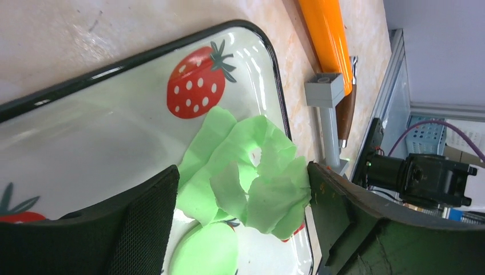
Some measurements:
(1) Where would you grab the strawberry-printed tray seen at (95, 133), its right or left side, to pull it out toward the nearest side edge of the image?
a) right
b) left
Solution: b
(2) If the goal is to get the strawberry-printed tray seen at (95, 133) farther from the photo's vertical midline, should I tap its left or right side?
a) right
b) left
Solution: a
